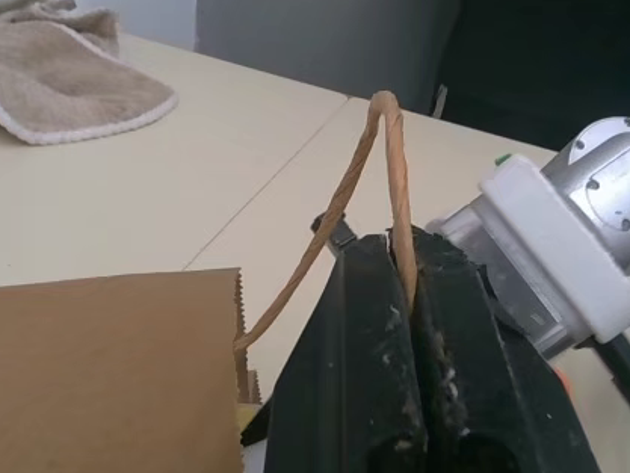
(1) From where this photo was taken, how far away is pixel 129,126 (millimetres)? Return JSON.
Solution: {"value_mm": 546}
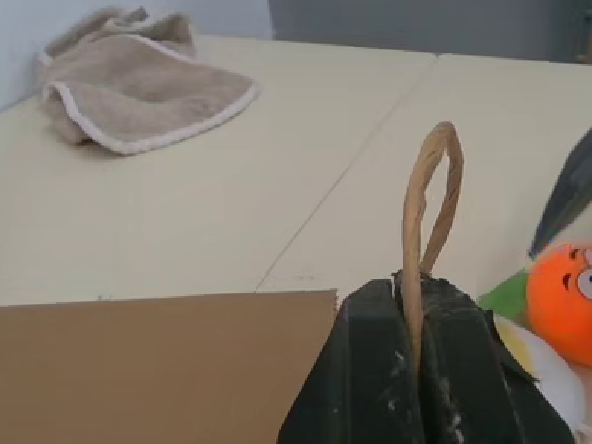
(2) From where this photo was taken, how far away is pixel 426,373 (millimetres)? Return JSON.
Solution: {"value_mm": 65}
